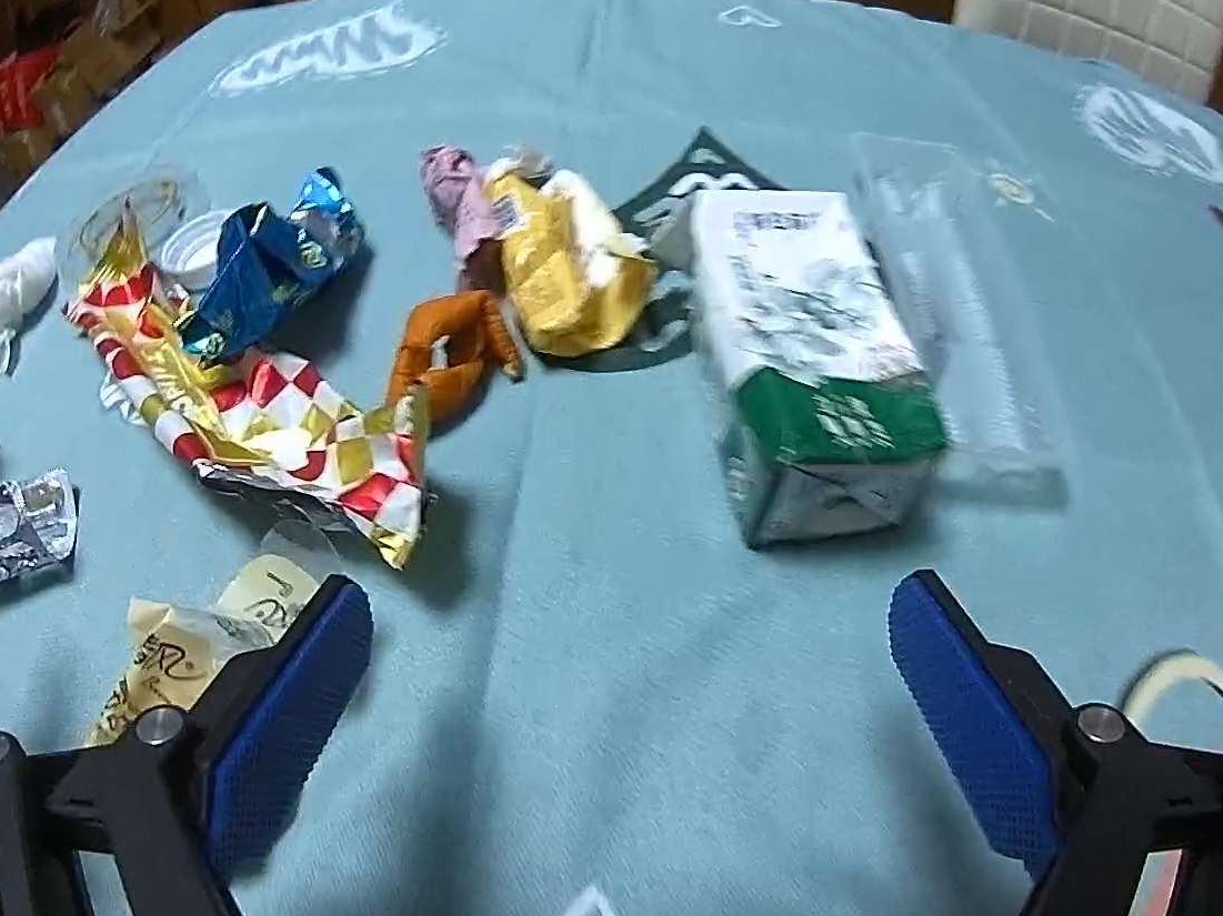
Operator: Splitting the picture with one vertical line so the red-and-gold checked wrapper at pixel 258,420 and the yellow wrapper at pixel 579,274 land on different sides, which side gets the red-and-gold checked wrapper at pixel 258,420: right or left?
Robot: left
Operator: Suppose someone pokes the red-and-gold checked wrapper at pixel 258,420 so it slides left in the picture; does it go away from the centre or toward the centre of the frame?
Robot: away from the centre
